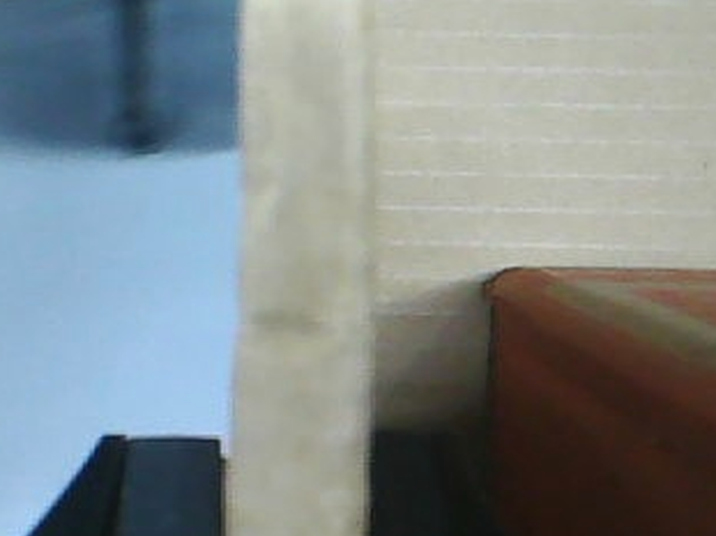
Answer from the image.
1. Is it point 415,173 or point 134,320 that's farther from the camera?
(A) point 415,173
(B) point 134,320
B
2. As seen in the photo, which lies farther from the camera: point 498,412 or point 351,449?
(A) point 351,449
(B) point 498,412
B
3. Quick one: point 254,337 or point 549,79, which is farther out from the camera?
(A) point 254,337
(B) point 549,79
B
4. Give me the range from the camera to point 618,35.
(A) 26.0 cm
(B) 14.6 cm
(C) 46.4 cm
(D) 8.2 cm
A
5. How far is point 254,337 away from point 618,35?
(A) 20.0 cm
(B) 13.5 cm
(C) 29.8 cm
A
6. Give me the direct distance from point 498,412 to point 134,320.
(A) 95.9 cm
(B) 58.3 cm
A
